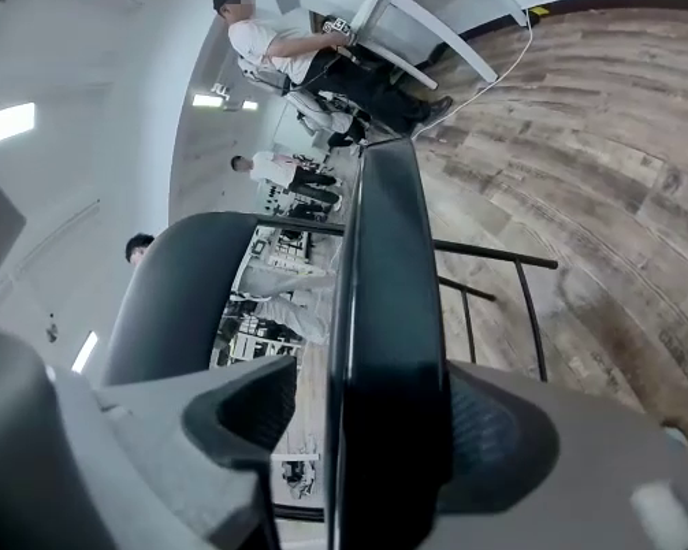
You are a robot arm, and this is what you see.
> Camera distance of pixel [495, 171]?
about 0.67 m
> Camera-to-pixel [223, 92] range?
about 3.03 m
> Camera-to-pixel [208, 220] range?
about 0.33 m
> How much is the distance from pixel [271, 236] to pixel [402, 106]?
about 2.58 m
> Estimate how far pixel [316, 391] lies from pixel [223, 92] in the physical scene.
about 5.53 m
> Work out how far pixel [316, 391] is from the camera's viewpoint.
about 2.05 m
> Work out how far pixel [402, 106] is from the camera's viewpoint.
about 1.27 m
